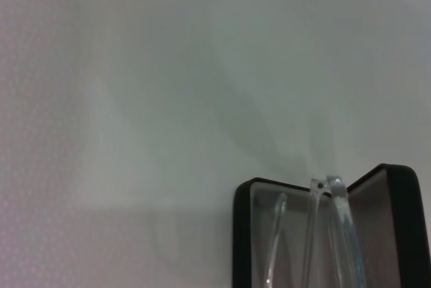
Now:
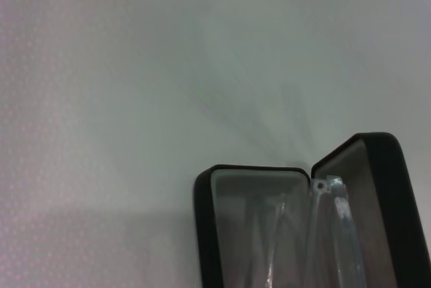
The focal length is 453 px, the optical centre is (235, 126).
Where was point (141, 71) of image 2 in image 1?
[175, 103]
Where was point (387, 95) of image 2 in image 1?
[398, 118]
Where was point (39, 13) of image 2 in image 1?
[88, 55]
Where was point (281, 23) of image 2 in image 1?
[299, 53]
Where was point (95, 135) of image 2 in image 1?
[136, 163]
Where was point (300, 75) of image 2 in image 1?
[317, 101]
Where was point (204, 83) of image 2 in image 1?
[230, 112]
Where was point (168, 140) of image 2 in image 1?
[199, 165]
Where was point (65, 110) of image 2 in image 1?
[111, 141]
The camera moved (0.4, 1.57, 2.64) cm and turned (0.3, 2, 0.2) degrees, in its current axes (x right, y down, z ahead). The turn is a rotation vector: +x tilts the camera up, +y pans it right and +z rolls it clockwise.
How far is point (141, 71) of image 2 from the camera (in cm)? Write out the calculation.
Match in image 1: (175, 103)
Lens distortion: small
With the camera's turn undone = (175, 103) rotated by (-0.3, -2, -0.2) degrees = (159, 106)
Disparity in y = 106 - 71 = 35 px
Pixels from centre = 106 - 126 = -20 px
Depth = (focal length * move down - pixels from centre * move ahead) / disparity = (453 * 1.57 - (-20) * 2.64) / 35 = (711.21 - (-52.8)) / 35 = 764.01 / 35 = 21.8 cm
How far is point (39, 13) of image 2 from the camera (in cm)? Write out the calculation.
Match in image 1: (88, 55)
Lens distortion: small
With the camera's turn undone = (88, 55) rotated by (-0.3, -2, -0.2) degrees = (70, 57)
Disparity in y = 57 - 13 = 44 px
Pixels from centre = 57 - 126 = -69 px
Depth = (focal length * move down - pixels from centre * move ahead) / disparity = (453 * 1.57 - (-69) * 2.64) / 44 = (711.21 - (-182.16)) / 44 = 893.37 / 44 = 20.3 cm
